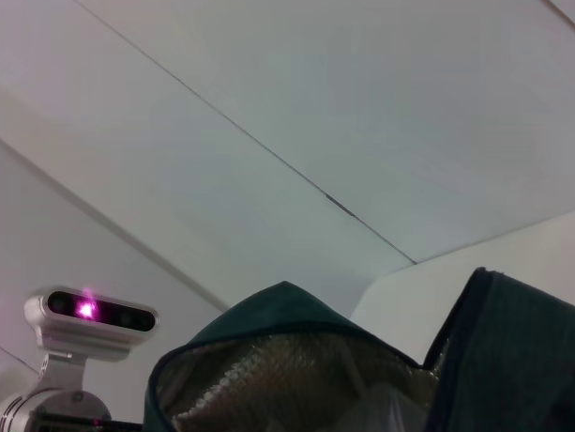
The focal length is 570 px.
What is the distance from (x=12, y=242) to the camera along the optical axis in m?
1.190

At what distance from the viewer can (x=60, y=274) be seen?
3.966 feet

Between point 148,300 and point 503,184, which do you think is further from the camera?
point 148,300

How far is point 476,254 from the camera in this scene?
57.8 centimetres

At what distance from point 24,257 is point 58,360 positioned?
89.8 centimetres

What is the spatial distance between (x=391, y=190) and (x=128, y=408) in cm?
86.2

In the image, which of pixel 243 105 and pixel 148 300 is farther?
pixel 148 300

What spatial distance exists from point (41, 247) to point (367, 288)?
754 millimetres

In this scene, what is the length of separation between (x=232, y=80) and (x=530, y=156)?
28.5cm

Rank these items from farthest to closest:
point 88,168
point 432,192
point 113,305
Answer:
1. point 88,168
2. point 432,192
3. point 113,305

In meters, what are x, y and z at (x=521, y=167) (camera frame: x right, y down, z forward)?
(0.194, -0.040, 0.473)

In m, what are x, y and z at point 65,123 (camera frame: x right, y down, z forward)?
(-0.333, -0.139, 0.866)

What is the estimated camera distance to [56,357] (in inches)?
15.13

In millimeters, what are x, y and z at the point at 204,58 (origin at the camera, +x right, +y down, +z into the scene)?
(-81, -153, 560)

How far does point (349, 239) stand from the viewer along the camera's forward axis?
703mm

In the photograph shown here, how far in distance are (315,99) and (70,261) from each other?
2.854ft

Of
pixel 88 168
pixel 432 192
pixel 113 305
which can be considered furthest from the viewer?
pixel 88 168

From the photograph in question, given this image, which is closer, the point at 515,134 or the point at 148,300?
the point at 515,134

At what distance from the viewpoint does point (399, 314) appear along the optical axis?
651 millimetres

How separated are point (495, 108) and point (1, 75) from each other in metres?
0.714

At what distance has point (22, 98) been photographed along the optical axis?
2.864 ft

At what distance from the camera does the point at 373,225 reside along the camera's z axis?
65.6 cm

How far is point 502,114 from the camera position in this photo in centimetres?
43.9
